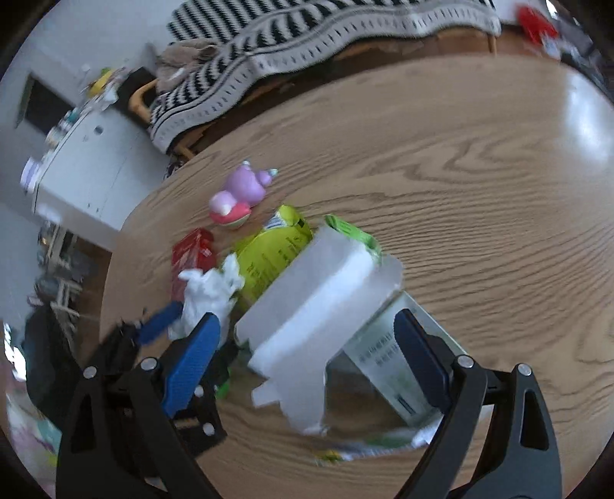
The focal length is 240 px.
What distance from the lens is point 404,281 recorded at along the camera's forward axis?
0.159m

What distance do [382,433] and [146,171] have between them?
1649 mm

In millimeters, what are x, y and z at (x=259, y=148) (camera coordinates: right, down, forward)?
(-67, -141, 293)

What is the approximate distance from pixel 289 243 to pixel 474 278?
143mm

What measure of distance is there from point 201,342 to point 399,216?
0.533 ft

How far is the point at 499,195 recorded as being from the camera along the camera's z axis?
0.140 meters

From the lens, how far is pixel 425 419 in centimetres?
9.6

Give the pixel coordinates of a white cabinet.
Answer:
(88, 169)

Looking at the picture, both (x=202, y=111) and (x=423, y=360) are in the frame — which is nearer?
(x=423, y=360)

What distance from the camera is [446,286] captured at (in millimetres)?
143

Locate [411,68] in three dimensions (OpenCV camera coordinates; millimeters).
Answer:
(143, -254, 229)

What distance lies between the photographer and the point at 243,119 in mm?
1173

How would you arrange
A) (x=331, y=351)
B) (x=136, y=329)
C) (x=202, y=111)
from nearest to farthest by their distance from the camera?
1. (x=331, y=351)
2. (x=136, y=329)
3. (x=202, y=111)

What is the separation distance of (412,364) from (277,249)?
0.129 m

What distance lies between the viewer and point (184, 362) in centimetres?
7.2

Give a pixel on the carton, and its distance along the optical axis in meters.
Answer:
(387, 361), 0.123 meters

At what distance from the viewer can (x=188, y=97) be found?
702 millimetres

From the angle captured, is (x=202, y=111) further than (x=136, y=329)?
Yes

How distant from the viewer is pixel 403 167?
0.189 m

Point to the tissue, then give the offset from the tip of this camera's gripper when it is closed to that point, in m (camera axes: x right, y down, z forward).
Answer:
[211,291], offset (-0.076, -0.005, 0.040)
